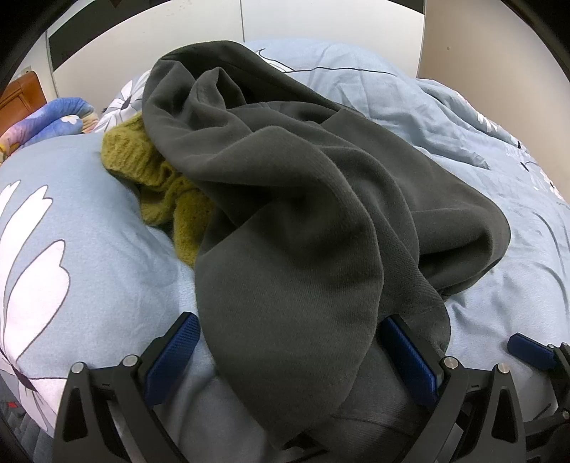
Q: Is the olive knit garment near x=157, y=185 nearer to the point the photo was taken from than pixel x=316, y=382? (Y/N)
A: N
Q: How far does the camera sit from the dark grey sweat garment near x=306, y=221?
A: 3.3 inches
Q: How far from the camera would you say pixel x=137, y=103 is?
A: 10.3 inches
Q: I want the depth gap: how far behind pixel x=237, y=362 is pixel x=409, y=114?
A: 7.6 inches
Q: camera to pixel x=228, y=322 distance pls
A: 3.5 inches
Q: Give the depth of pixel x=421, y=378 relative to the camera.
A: 2.4 inches
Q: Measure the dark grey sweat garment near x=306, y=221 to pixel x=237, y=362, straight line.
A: 2.5 inches
